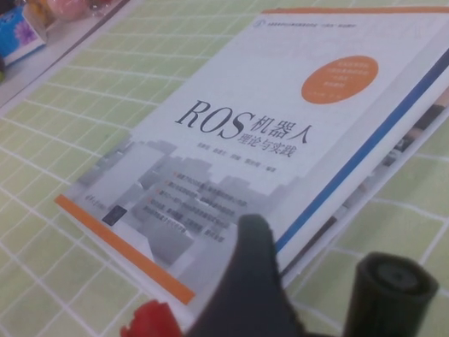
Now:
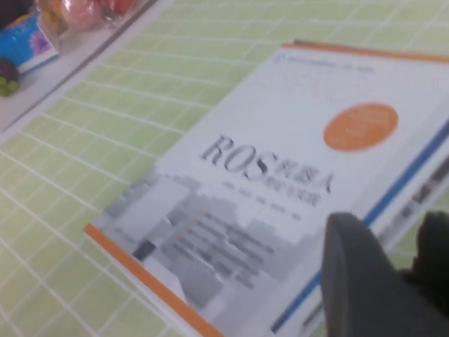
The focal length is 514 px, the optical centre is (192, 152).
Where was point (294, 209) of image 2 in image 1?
[268, 163]
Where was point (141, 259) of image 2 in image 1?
[110, 224]
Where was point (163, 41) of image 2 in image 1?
[147, 23]
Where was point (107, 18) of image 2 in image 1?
[94, 6]
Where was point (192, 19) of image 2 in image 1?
[177, 0]
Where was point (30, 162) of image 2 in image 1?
[10, 145]
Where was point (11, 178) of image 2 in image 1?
out of view
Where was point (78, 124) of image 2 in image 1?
[59, 106]
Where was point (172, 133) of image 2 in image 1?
[152, 108]
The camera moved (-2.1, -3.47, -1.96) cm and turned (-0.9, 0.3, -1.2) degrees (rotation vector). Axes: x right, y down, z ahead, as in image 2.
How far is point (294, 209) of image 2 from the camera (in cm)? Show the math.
Match in image 1: (268, 163)
Lens distortion: small
Corrected for the turn = (268, 163) rotated by (0.9, -0.3, 1.2) degrees = (265, 156)
Shift in y = 156 - 209 = -53 px
Pixels from centre = 156 - 152 = 4 px
Depth = (focal length · move down - pixels from centre · move ahead) / shift = (514 · (-3.47) - 4 · (-1.96)) / (-53) = (-1783.58 - (-7.84)) / (-53) = -1775.74 / (-53) = 33.5 cm
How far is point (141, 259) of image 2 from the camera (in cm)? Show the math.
Match in image 1: (110, 224)
Lens distortion: small
Corrected for the turn = (110, 224) rotated by (0.9, -0.3, 1.2) degrees = (106, 214)
Shift in y = 214 - 259 = -45 px
Pixels from centre = 214 - 152 = 62 px
Depth = (focal length · move down - pixels from centre · move ahead) / shift = (514 · (-3.47) - 62 · (-1.96)) / (-45) = (-1783.58 - (-121.52)) / (-45) = -1662.06 / (-45) = 36.9 cm
